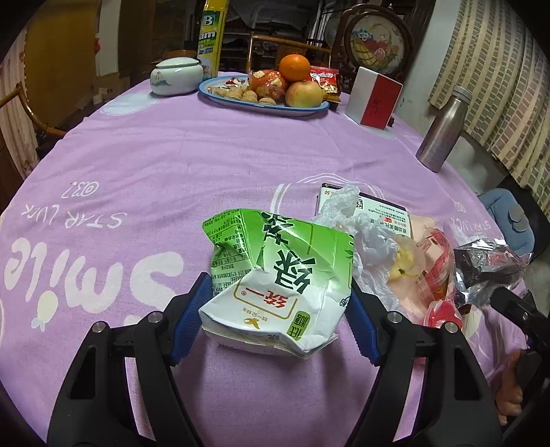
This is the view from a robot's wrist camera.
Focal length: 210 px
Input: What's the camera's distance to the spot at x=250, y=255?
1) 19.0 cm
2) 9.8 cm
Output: 2) 9.8 cm
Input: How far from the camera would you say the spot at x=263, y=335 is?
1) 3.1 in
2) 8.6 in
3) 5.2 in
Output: 1) 3.1 in
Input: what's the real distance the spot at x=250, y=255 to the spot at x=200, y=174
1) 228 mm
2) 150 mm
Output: 2) 150 mm
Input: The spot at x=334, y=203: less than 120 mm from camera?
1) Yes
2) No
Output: 2) No
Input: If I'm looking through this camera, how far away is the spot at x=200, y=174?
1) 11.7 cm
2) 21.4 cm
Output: 2) 21.4 cm
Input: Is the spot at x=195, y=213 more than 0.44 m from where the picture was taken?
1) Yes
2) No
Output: 2) No
